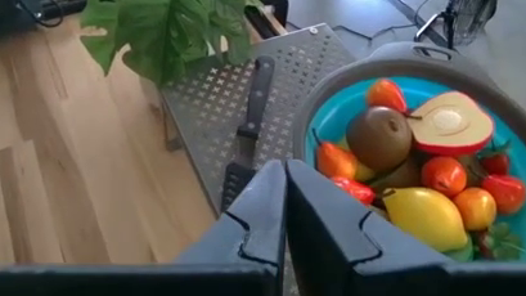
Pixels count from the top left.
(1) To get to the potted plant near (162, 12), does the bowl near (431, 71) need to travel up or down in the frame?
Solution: Up
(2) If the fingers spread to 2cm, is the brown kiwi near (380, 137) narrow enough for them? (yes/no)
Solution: No
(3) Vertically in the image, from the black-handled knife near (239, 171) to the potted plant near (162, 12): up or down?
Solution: Up
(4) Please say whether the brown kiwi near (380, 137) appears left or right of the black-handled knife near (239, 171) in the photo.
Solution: Right
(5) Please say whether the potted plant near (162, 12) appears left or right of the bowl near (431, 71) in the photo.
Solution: Left
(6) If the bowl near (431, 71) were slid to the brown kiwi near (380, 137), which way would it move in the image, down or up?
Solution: Down
